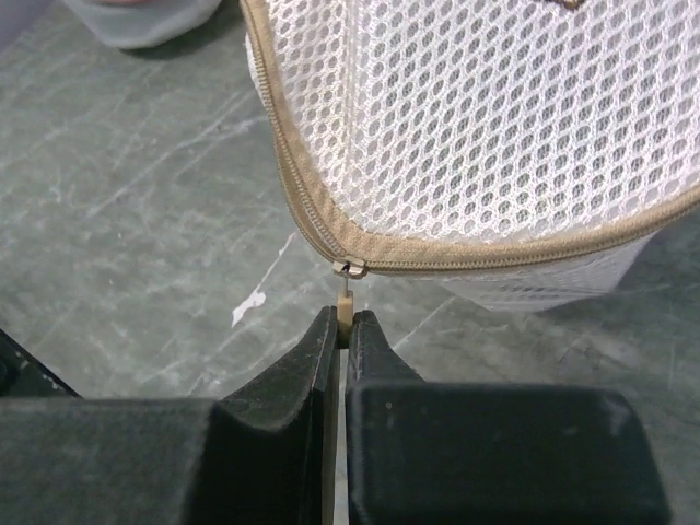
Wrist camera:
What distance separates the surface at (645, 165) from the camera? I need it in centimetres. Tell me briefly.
That's 11.9 cm.

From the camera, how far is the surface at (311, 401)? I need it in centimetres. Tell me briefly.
Estimated at 7.6 cm.

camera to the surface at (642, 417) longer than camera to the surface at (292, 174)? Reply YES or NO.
YES.

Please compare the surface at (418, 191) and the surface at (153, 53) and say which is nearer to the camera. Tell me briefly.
The surface at (418, 191), it seems.

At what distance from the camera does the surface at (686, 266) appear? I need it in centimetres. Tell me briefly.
About 29.6 cm from the camera.

